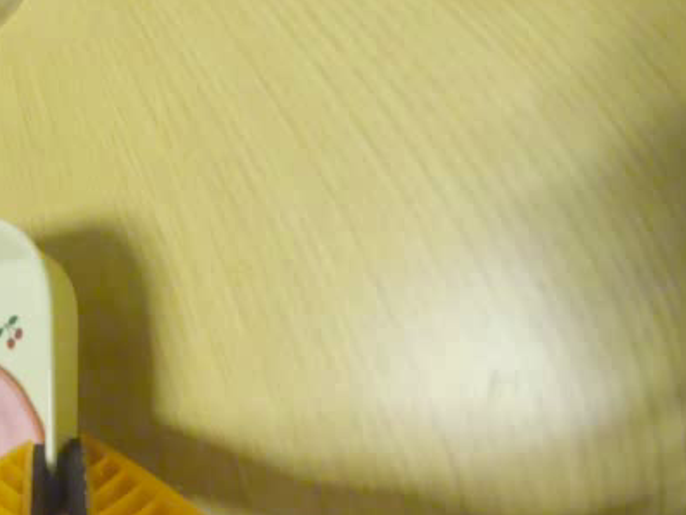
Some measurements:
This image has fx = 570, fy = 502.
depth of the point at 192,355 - 15 centimeters
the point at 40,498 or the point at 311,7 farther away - the point at 311,7
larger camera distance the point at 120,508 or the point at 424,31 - the point at 424,31
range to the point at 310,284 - 14 centimeters
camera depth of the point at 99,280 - 17 centimeters
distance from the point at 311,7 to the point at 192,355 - 12 centimeters
